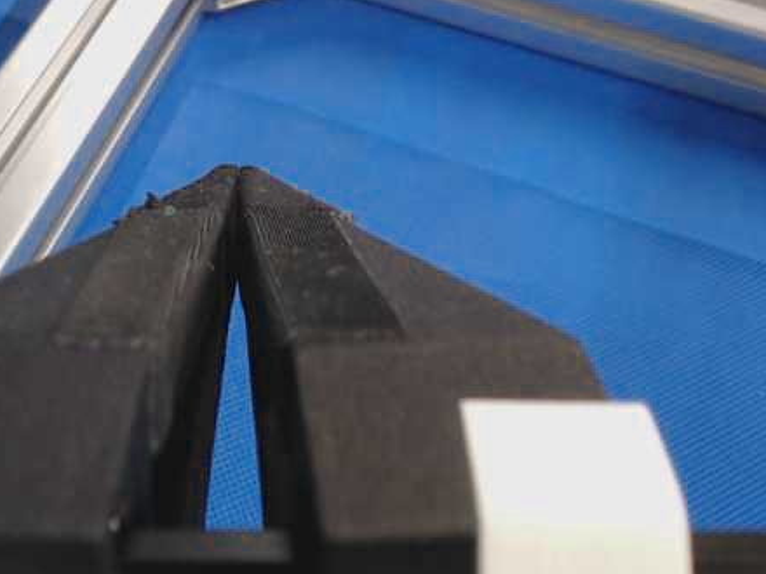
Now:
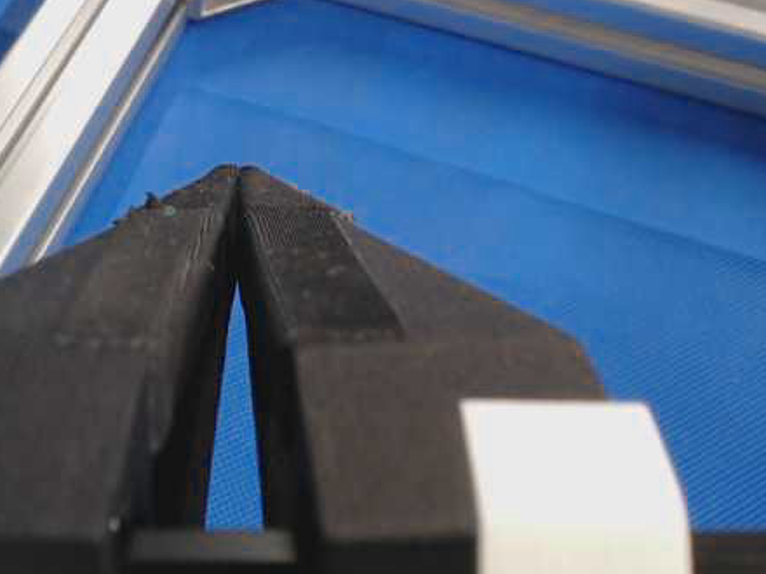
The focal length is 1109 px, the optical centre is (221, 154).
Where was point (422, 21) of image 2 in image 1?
[442, 19]
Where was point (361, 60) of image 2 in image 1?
[380, 57]
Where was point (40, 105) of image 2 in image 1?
[53, 94]
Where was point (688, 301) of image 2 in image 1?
[713, 310]
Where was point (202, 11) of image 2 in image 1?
[219, 3]
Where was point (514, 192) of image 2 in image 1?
[535, 195]
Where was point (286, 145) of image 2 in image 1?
[302, 142]
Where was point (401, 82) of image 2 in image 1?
[420, 81]
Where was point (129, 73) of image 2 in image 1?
[144, 65]
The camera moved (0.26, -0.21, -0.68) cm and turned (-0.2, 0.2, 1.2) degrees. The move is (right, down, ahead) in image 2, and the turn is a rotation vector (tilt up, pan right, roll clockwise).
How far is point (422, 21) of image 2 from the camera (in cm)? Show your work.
Same point in image 1: (442, 19)
Lens distortion: small
With the camera's turn undone = (442, 19) rotated by (0.2, -0.2, -1.2) degrees = (435, 11)
Parallax in x = 435 - 422 = 13 px
Pixels from centre = 435 - 221 = 214 px
Depth = (focal length · move right - pixels from centre · move ahead) / parallax = (1109 · 0.26 - 214 · (-0.68)) / 13 = (288.34 - (-145.52)) / 13 = 433.86 / 13 = 33.4 cm
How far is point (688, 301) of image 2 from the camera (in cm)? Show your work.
Same point in image 1: (713, 310)
Lens distortion: small
With the camera's turn undone = (713, 310) rotated by (0.2, -0.2, -1.2) degrees = (711, 296)
Parallax in x = 711 - 688 = 23 px
Pixels from centre = 711 - 221 = 490 px
Depth = (focal length · move right - pixels from centre · move ahead) / parallax = (1109 · 0.26 - 490 · (-0.68)) / 23 = (288.34 - (-333.2)) / 23 = 621.54 / 23 = 27.0 cm
